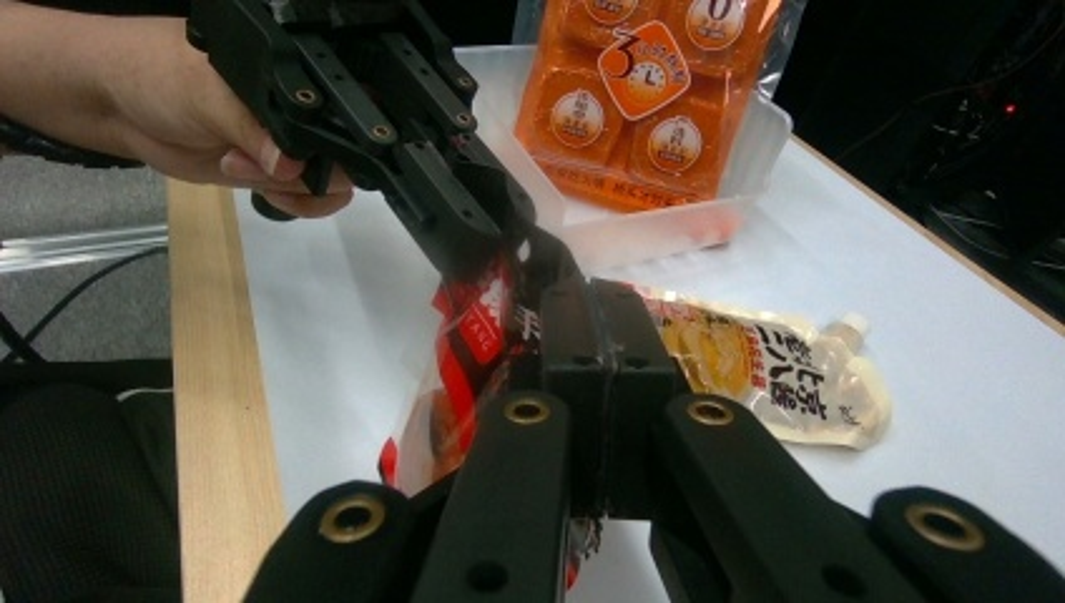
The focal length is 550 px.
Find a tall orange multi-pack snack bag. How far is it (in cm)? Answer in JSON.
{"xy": [644, 64], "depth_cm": 35.3}
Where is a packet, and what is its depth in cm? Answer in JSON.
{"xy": [757, 358], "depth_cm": 29.8}
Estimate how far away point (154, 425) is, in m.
0.287
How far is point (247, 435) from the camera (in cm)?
25.3
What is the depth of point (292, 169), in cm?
19.8
